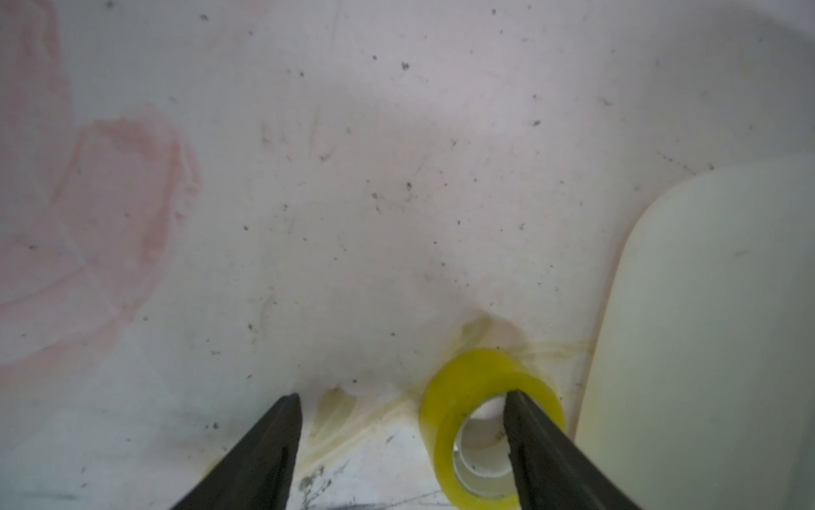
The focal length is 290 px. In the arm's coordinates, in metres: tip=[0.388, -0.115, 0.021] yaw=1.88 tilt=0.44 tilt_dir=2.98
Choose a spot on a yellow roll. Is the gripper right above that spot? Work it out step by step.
Yellow roll: at (482, 374)
Going straight down, the gripper lands at: (398, 395)
Error right in the picture ≈ 0.028 m
Error up in the picture ≈ 0.008 m
Picture right, in the arm's axes = (cos(yaw), sin(yaw)) = (cos(1.88), sin(1.88)) = (-0.304, 0.953)
Picture up, in the arm's axes = (-sin(yaw), cos(yaw)) = (-0.953, -0.304)
Move = error right × picture right + error up × picture up = 0.028 × (-0.304, 0.953) + 0.008 × (-0.953, -0.304) = (-0.016, 0.024) m
Goal = tip + move = (0.388, -0.115) + (-0.016, 0.024) = (0.372, -0.091) m
Length of the move = √((-0.016)² + 0.024²) = 0.029 m
Lined up (within 0.02 m)? 0.029 ≥ 0.02, so no
